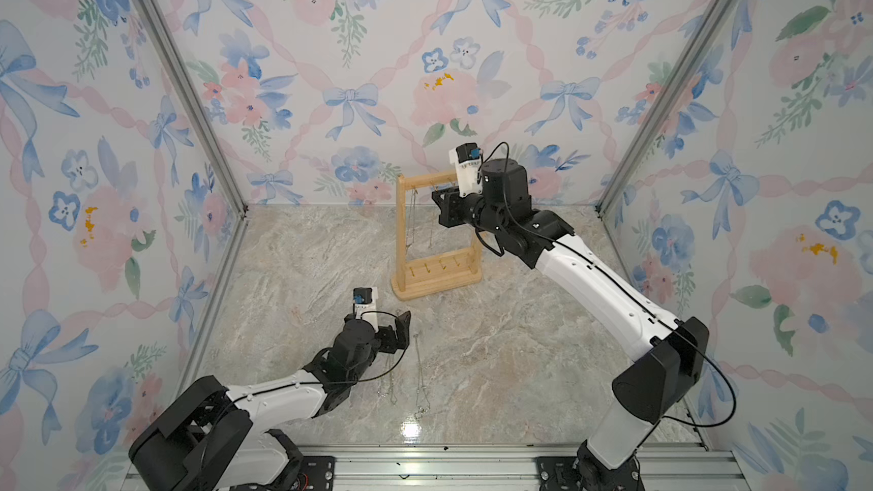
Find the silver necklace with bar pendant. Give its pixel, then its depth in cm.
(414, 253), 111.4 cm
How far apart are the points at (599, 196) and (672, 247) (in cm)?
32.6
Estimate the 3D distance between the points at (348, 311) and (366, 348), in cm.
33.9
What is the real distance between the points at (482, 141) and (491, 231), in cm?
52.7
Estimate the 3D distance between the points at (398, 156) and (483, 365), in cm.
62.5
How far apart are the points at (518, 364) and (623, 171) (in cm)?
67.1
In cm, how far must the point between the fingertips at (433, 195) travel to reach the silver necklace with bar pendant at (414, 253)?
35.7
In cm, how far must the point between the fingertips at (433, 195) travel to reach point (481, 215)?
16.0
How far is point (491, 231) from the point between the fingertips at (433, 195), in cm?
18.3
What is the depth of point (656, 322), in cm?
46.7
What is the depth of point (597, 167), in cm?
116.3
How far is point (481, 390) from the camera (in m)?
0.872
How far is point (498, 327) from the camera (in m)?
0.967
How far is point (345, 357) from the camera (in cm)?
64.5
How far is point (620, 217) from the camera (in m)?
1.193
